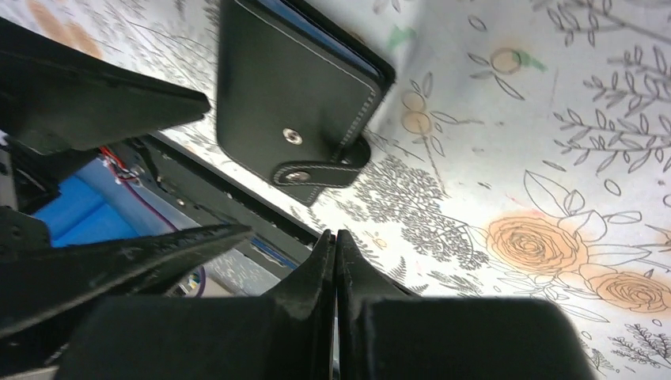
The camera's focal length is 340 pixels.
**Fingertips: closer than 3 cm to the card holder at (306, 82)? Yes or no?**
no

**The gripper tips — how far from the blue credit card at (301, 21)?**
about 8.6 cm

